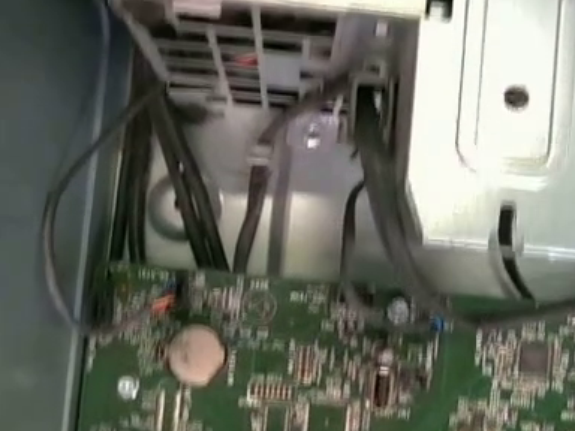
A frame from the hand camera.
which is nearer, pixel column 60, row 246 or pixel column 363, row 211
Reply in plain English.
Pixel column 60, row 246.
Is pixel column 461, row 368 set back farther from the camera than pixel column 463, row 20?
yes
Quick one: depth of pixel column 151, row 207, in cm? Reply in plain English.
23.4 cm from the camera.
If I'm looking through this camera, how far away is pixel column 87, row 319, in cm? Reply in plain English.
Close to 20.0 cm.
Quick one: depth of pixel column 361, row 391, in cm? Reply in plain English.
Roughly 20.9 cm.
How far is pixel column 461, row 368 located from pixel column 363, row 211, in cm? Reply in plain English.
They're about 7.0 cm apart.
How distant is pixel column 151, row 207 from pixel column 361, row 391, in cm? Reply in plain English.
Roughly 10.6 cm in a straight line.
